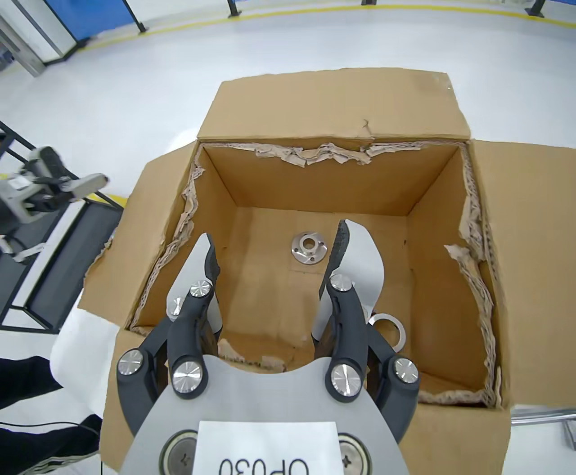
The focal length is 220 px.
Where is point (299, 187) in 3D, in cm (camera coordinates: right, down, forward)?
(3.7, -6.3, 32.9)

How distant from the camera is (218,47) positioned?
2.07 meters

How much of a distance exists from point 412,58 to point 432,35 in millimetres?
420

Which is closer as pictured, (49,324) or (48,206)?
(48,206)

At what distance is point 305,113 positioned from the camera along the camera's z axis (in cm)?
25.9

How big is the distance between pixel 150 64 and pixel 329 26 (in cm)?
186.0

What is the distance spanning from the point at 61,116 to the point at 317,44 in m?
2.66

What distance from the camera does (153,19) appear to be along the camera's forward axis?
2.60 m

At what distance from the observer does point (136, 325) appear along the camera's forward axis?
0.685 ft

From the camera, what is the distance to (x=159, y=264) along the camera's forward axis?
23.3cm

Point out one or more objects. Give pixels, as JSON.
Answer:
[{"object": "flanged disc", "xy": [308, 245]}, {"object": "flat metal ring", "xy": [389, 331]}, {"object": "open cardboard box", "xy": [315, 179]}]

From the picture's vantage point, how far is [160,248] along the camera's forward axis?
0.23 metres

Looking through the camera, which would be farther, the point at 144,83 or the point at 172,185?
the point at 144,83

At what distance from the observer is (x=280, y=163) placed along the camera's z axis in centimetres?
28.3

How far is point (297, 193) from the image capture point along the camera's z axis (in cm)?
34.1

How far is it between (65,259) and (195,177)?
1531mm

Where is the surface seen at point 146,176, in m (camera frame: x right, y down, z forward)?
(-0.172, -0.070, 0.287)

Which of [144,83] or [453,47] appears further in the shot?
[144,83]
